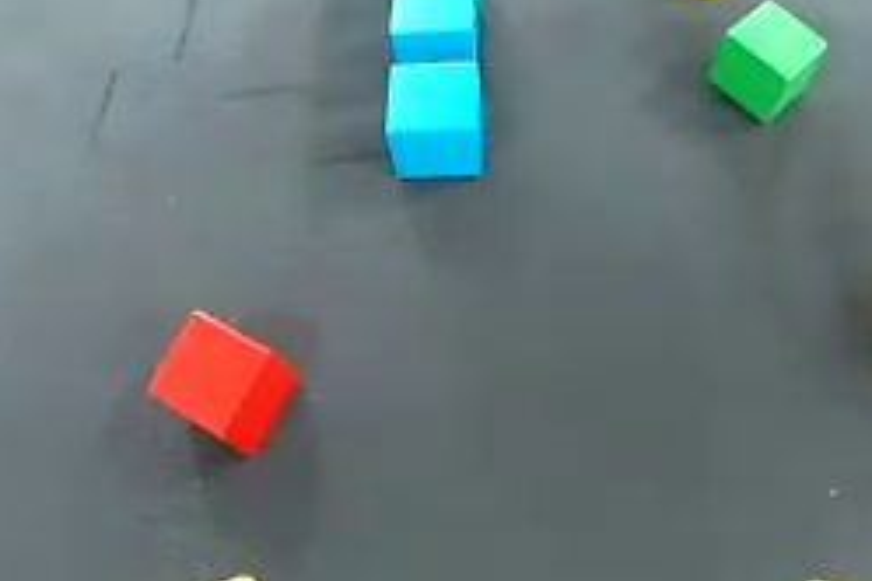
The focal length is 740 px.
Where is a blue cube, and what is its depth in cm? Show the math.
Position in the image: (436, 99)
Edges: (434, 64), (434, 176)
Size in pixels = 176 - 64 = 112 px
True size ≈ 3.9 cm
Depth = focal length × true size / size in pixels = 740 × 3.9 / 112 = 25.8 cm
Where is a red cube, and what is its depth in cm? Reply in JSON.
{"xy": [225, 379], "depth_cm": 20.2}
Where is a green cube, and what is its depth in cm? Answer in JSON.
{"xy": [768, 54], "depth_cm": 24.6}
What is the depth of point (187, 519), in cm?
21.5
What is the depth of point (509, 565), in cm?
21.4
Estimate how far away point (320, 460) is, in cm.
22.3
